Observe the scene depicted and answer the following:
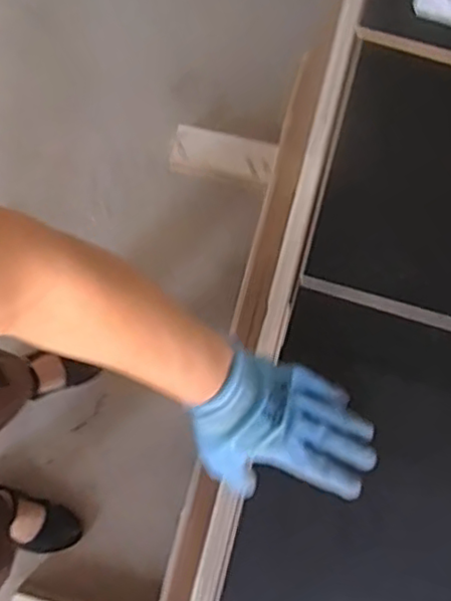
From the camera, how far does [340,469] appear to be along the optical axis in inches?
23.29

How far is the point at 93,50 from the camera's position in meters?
1.661

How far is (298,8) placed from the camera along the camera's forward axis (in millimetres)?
1634

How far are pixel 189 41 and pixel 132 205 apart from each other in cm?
46.1

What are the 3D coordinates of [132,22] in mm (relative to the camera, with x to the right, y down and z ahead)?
(-249, -739, 1673)

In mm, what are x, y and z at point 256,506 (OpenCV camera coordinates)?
(31, 213, 705)

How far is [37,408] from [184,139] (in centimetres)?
66.7

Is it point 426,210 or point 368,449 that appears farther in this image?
point 426,210

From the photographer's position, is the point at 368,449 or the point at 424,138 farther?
the point at 424,138

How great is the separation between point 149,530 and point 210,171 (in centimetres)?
77.6

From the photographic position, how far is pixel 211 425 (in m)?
0.534

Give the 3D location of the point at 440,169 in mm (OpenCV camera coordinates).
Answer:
(243, -152, 756)

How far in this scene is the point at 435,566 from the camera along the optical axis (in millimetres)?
619

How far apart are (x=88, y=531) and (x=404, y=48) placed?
1081mm

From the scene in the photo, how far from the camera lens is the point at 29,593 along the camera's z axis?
1.304m

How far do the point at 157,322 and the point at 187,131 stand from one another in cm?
108.6

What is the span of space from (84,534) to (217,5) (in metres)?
1.322

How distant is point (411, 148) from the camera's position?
763 millimetres

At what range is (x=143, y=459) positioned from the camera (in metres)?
1.383

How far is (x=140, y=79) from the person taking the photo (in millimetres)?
1639
